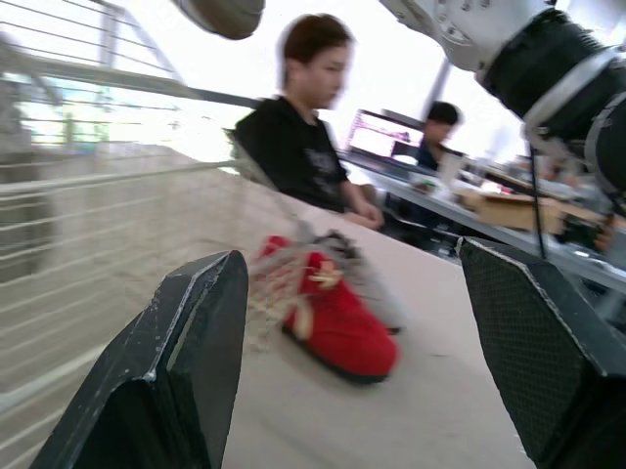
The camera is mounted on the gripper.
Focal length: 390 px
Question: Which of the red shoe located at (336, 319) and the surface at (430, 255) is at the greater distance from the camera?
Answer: the surface at (430, 255)

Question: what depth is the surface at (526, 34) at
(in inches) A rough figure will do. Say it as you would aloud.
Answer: nine inches

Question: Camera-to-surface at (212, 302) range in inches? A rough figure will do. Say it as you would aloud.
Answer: three inches

